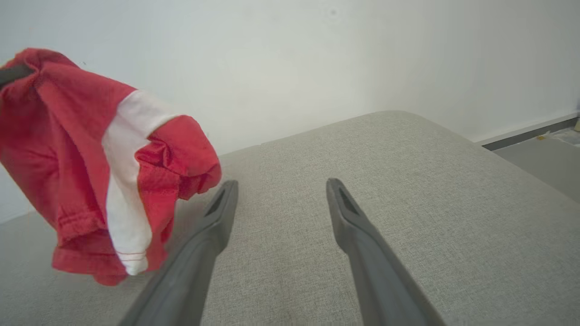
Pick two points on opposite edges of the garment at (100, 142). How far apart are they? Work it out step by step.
Physical span ≈ 14.3 cm
Edges: (57, 236), (128, 85)
Span in the image = √((128 - 57)² + (236 - 85)²) = 167 px
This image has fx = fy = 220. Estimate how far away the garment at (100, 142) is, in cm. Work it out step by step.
Depth = focal length × physical span / span in the image = 220 × 14.3 / 167 = 18.8 cm
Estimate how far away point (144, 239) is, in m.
0.184
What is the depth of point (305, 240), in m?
0.235
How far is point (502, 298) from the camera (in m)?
0.162
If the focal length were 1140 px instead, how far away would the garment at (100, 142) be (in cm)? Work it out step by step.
Depth = focal length × physical span / span in the image = 1140 × 14.3 / 167 = 97.6 cm
